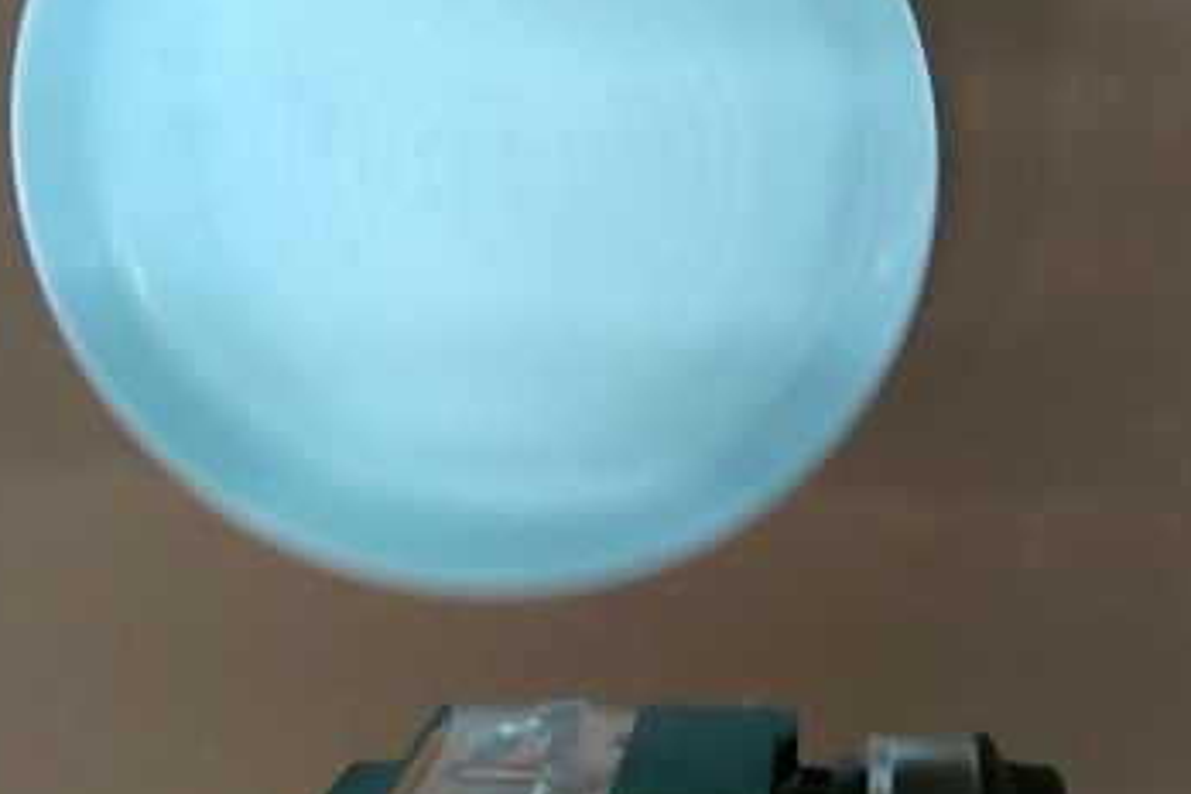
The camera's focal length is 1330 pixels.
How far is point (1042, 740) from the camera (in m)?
0.36
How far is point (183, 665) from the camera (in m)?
0.32
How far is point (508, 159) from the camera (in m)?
0.28
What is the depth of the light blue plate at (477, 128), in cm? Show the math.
Actual span ≈ 18.3 cm
Edges: (15, 140), (932, 140)
Span in the image = 932 - 15 = 917 px
Distance = focal length × actual span / span in the image = 1330 × 18.3 / 917 = 26.5 cm
